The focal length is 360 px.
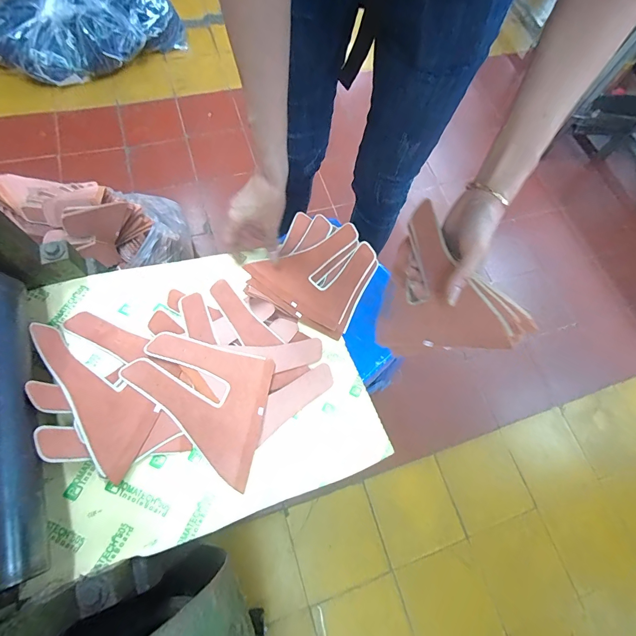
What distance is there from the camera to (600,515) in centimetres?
88.2

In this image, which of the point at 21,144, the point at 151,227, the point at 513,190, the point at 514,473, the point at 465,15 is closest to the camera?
the point at 513,190

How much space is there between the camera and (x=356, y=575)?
2.635 ft

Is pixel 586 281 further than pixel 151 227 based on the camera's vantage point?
Yes

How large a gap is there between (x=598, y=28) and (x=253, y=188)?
360mm

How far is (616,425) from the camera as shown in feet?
3.167

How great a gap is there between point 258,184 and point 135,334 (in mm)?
242

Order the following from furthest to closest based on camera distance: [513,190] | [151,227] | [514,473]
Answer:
[514,473]
[151,227]
[513,190]

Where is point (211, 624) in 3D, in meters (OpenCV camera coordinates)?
(-0.079, 0.228, 0.269)

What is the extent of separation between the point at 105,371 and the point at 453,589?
86.3 cm

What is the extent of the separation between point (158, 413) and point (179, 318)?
122mm

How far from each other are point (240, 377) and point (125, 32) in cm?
144.0

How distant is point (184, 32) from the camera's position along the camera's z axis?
1355 mm

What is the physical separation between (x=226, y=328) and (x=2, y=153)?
1.165 m

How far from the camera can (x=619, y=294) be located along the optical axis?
121.8 centimetres

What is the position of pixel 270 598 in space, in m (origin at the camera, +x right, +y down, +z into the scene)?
(-0.100, 0.590, 0.757)

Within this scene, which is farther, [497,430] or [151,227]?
[497,430]

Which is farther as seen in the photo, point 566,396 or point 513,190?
point 566,396

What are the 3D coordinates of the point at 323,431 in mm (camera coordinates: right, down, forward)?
(7, 146, 463)

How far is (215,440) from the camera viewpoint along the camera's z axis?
0.423m

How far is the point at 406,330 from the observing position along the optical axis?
16.95 inches

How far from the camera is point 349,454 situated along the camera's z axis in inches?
18.02

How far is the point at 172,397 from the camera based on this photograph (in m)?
0.427
